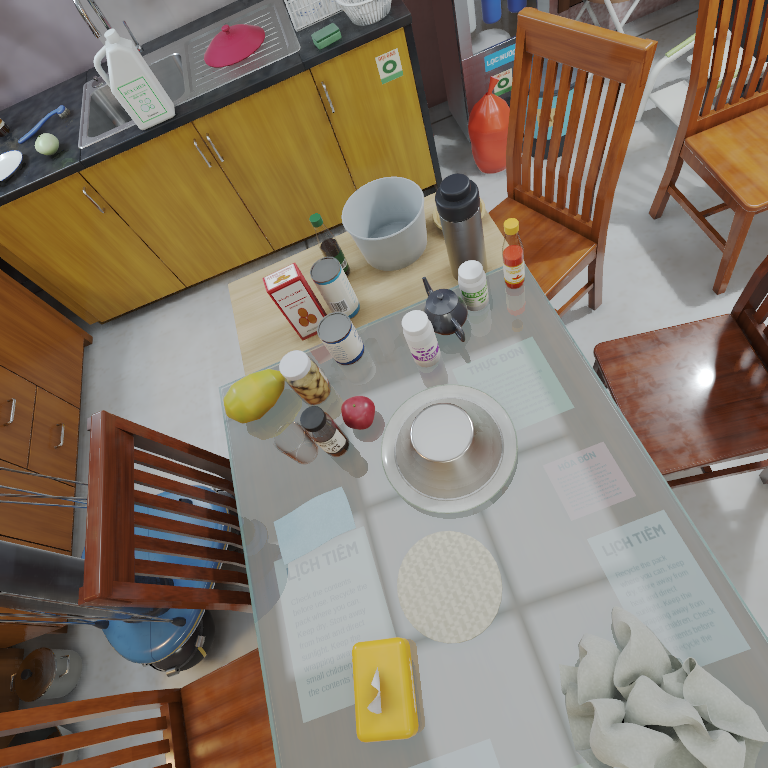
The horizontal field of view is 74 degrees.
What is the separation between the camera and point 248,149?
2087 millimetres

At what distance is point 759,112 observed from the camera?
173.5 centimetres

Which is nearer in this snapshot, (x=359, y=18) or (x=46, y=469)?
(x=359, y=18)

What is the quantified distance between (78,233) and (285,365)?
5.363 feet

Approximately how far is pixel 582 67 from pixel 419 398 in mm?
989

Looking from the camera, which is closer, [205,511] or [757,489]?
[205,511]

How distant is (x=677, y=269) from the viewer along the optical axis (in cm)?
201.4

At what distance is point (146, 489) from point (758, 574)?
2.22 meters

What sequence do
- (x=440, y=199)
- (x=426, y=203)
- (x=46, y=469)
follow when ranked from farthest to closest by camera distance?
(x=46, y=469) > (x=426, y=203) > (x=440, y=199)

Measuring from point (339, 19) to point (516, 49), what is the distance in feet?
2.78

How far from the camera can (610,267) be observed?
2098 mm

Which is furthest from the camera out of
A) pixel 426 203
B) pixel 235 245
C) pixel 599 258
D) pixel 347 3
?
pixel 235 245

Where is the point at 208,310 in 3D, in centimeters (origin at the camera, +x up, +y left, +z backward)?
(37.4, 89.2, -259.1)

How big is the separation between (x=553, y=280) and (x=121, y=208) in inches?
70.01

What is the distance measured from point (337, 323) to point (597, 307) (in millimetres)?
1270

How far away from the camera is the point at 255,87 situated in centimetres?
189.0

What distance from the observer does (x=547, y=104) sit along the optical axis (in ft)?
4.89

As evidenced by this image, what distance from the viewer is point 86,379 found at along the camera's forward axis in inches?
101.83

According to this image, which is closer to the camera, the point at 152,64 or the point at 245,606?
the point at 245,606

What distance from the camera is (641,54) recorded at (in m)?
1.20

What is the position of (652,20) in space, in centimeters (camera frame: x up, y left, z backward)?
(196.1, -144.9, -275.0)

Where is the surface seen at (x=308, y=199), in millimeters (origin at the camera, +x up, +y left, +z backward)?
(853, 349, -2357)

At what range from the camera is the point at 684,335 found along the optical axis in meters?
1.44
